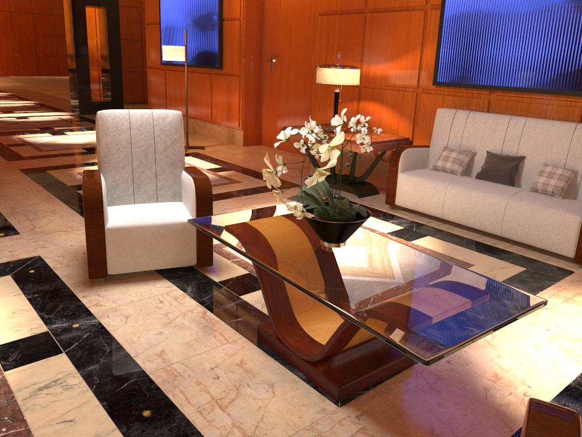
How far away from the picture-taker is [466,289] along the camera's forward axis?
1951 millimetres

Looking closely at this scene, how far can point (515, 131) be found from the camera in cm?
417

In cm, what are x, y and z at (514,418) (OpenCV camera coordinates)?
(87, 86, 198)

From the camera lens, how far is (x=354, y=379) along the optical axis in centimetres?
207

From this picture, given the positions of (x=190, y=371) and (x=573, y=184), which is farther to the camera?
(x=573, y=184)

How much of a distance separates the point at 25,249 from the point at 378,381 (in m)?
2.57

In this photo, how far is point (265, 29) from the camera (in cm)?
748

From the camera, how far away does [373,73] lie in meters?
5.57

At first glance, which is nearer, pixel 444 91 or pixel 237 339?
pixel 237 339

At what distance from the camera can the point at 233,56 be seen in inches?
297

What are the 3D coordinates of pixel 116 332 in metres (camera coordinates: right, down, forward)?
(-0.85, 0.66, 2.47)

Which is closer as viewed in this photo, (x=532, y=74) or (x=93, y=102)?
(x=532, y=74)

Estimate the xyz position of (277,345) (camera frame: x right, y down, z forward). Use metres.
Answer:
(-0.06, 0.68, 2.34)

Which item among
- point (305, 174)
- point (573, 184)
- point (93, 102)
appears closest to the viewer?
point (573, 184)

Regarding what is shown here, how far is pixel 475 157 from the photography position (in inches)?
174

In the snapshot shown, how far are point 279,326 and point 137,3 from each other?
41.3ft

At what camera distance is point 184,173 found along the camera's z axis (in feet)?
10.9

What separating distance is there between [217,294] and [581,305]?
2.12 metres

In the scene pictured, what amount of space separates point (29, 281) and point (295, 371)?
176cm

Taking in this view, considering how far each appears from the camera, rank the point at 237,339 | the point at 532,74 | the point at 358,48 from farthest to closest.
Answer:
the point at 358,48 > the point at 532,74 > the point at 237,339

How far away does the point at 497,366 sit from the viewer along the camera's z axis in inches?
91.1

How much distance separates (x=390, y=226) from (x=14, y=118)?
28.3 ft

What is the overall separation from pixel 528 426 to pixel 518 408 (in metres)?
1.12
